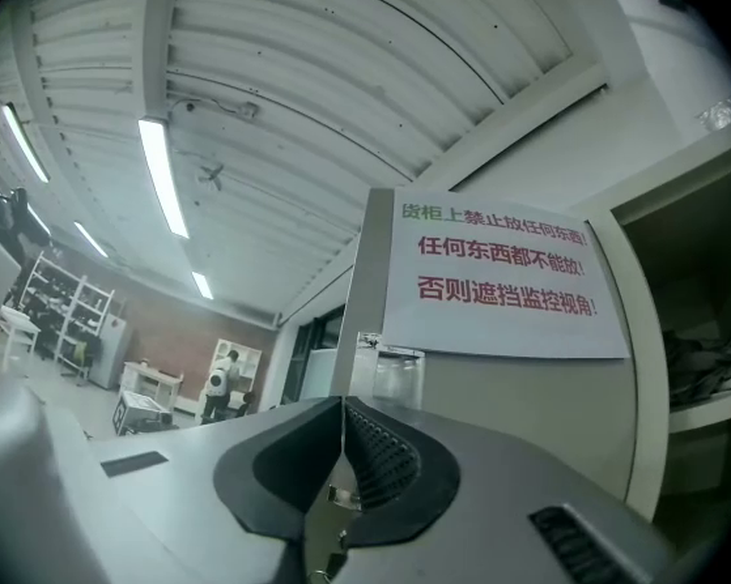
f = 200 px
the printed notice at (500, 277) ↔ the spot at pixel (487, 165) distance - 3.9 ft
depth excess of the spot at pixel (290, 349) over the spot at pixel (277, 175) - 8.0 ft
the printed notice at (500, 277) camera distance - 0.5 ft
z offset the spot at pixel (249, 305) from the spot at pixel (228, 192) - 9.3 ft
viewer distance to the spot at pixel (304, 224) - 5.8 ft
